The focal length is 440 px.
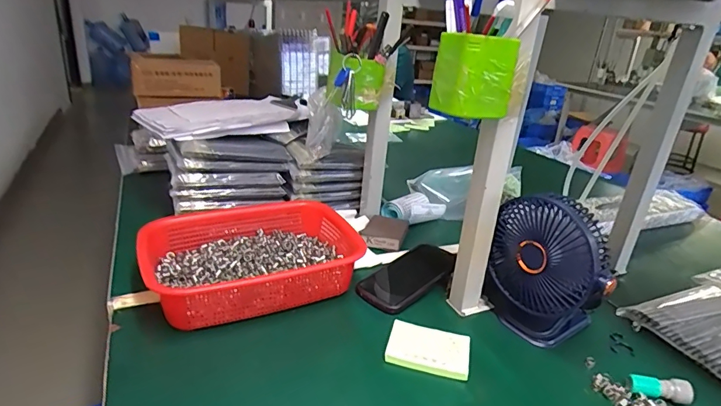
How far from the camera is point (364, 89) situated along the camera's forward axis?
721 millimetres

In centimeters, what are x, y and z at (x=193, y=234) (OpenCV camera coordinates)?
(-26.1, 5.0, 68.2)

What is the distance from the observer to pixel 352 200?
0.881 m

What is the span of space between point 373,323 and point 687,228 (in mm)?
876

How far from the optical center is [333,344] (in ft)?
1.755

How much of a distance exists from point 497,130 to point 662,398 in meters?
0.354

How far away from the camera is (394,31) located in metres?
0.721

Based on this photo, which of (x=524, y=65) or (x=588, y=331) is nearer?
(x=524, y=65)

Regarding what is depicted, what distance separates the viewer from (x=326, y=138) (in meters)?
0.836

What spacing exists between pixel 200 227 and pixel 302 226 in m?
0.163

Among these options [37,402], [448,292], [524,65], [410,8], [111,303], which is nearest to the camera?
[524,65]

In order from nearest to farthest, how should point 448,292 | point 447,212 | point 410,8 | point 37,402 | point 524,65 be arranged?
1. point 524,65
2. point 448,292
3. point 410,8
4. point 447,212
5. point 37,402

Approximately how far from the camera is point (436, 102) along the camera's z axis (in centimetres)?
50.0

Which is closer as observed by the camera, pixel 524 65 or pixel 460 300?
pixel 524 65

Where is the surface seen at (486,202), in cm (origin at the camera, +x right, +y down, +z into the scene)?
(16.0, -0.1, 55.6)

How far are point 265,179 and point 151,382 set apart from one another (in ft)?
1.328

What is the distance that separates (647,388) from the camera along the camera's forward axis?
0.497 metres

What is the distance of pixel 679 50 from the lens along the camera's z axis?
638 millimetres

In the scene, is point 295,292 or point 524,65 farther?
point 295,292

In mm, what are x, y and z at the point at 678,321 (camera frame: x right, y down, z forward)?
(451, 168, 621)

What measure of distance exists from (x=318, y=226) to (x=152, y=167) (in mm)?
595

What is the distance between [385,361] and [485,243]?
0.668ft

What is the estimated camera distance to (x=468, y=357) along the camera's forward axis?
1.718ft
